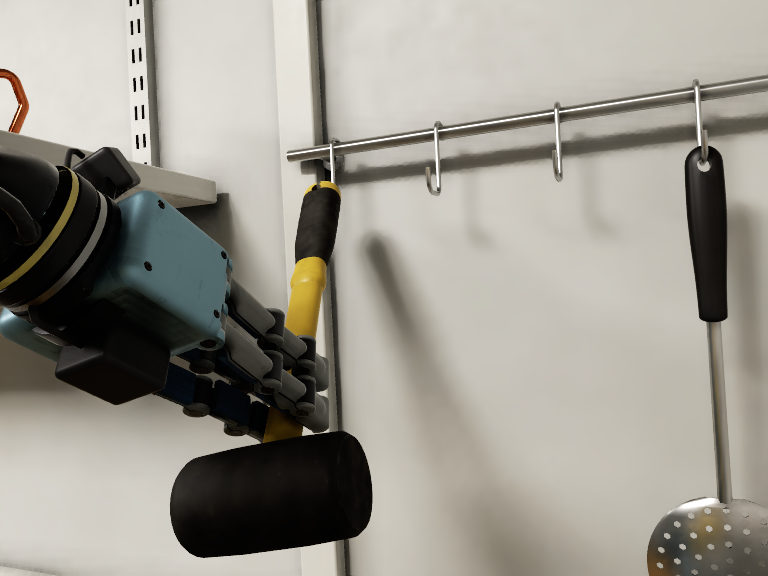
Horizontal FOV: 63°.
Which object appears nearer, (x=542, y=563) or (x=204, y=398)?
(x=204, y=398)

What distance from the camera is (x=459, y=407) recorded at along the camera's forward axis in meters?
0.572

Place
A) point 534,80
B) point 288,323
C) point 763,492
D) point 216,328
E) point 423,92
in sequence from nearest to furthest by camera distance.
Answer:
point 216,328 → point 288,323 → point 763,492 → point 534,80 → point 423,92

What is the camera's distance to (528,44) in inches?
21.49

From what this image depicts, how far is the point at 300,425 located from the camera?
377mm

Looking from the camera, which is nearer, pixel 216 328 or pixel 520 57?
pixel 216 328

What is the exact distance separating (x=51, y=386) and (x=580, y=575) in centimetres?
63.5

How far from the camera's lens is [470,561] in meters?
0.569

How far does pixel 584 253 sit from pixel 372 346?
0.703 feet

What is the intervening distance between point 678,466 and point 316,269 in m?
0.331

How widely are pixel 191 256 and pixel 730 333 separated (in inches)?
16.39

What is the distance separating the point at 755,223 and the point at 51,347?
1.598ft

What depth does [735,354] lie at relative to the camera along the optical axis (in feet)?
1.600

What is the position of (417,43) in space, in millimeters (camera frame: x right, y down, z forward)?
(31, -229, 585)

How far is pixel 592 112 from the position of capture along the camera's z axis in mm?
488

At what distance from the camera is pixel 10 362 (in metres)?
0.795

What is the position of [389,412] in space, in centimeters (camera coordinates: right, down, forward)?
(0.5, 11.9, 59.8)

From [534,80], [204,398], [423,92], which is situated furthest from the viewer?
[423,92]

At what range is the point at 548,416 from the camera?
0.542m

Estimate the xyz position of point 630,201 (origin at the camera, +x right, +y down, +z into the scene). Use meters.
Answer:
(0.204, -0.071, 0.516)

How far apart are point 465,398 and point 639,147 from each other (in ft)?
0.858

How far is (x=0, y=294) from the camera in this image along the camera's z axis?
0.243 m

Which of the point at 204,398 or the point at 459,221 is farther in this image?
the point at 459,221
